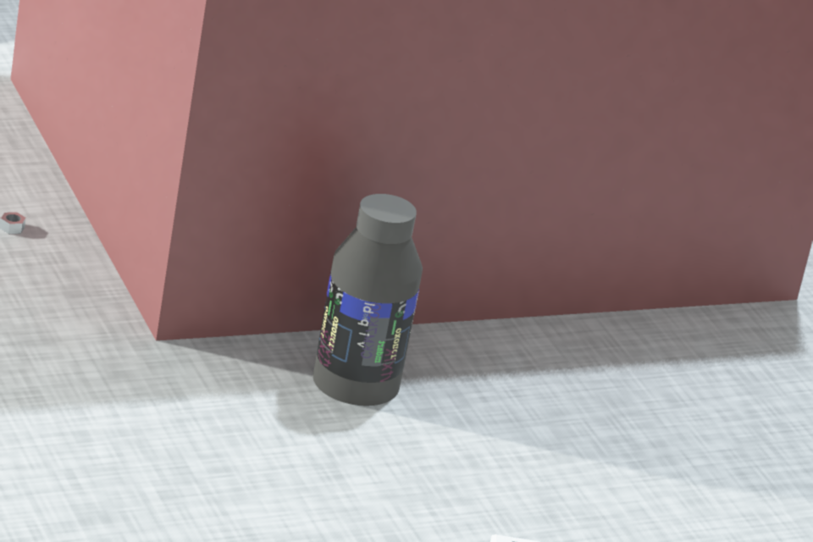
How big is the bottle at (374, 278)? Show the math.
Physical size: about 11.6 cm
Edge pixels: (352, 404), (390, 195)
Size in the image = sqrt((390 - 352)^2 + (404 - 195)^2) = 212 px
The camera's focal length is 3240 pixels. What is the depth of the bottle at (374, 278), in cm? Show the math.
Depth = focal length * physical size / size in the image = 3240 * 11.6 / 212 = 177.3 cm
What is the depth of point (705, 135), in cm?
182.6
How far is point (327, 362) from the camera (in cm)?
173.6
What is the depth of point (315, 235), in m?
1.764
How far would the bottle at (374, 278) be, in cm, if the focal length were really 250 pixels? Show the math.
Depth = focal length * physical size / size in the image = 250 * 11.6 / 212 = 13.7 cm
